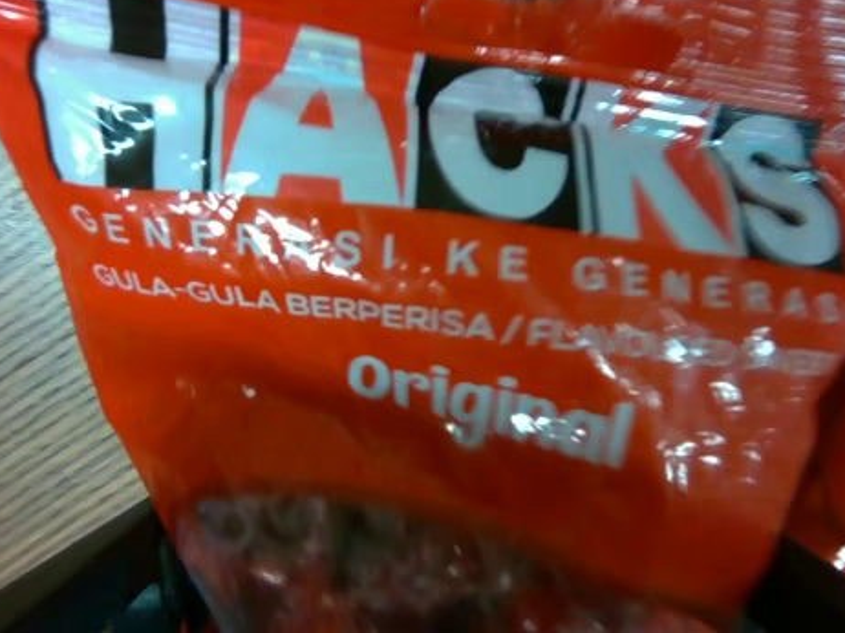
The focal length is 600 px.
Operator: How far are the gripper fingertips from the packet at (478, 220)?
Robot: Close to 0.054 meters.
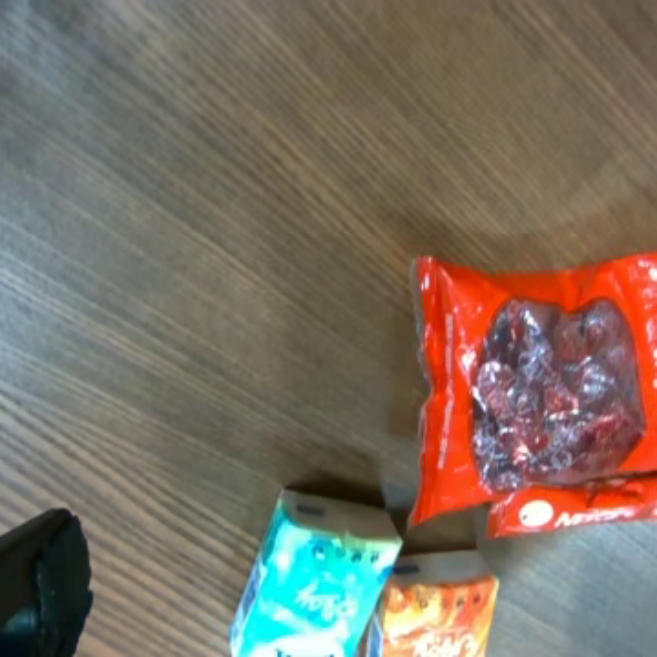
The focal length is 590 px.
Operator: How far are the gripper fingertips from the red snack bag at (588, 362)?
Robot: Close to 0.155 meters.
